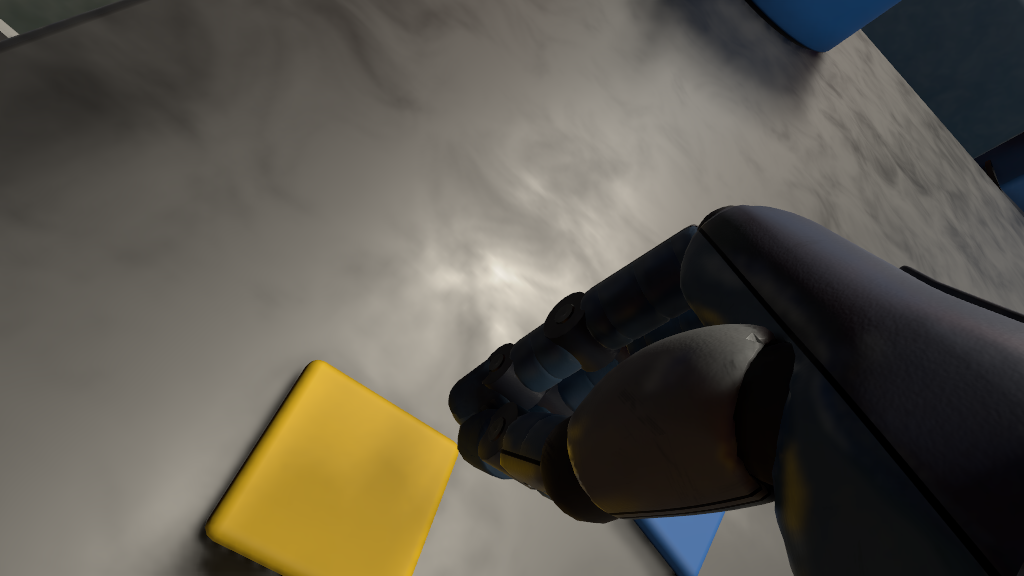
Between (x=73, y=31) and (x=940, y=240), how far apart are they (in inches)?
32.05

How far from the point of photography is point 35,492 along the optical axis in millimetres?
150

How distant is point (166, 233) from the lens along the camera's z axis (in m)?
0.197

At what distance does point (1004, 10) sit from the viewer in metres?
1.116

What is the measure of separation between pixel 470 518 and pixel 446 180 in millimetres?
148

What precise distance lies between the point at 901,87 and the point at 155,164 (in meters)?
1.102

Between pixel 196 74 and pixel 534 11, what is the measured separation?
0.239 metres

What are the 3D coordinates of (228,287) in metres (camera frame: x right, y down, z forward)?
(-0.093, 0.000, 0.201)

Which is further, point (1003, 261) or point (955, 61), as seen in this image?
point (955, 61)

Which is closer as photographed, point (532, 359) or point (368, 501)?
point (532, 359)

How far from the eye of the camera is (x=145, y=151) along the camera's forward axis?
205mm

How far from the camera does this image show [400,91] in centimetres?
29.2

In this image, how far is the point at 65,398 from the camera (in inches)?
6.37

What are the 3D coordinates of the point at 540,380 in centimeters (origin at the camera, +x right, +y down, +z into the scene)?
(0.6, 2.1, 14.0)

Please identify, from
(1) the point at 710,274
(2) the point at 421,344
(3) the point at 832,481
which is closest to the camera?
(3) the point at 832,481

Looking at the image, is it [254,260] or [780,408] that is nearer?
[780,408]

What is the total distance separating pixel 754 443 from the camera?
2.98 inches

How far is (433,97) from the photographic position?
0.303 metres

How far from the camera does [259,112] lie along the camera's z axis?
0.239 meters

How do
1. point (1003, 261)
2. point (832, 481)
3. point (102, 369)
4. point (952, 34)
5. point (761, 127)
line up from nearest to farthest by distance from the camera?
point (832, 481), point (102, 369), point (761, 127), point (1003, 261), point (952, 34)

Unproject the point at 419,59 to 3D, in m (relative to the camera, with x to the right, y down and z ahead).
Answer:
(-0.047, -0.116, 0.311)

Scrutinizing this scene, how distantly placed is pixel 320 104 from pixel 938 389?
250mm

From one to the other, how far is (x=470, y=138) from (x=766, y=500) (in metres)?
0.253
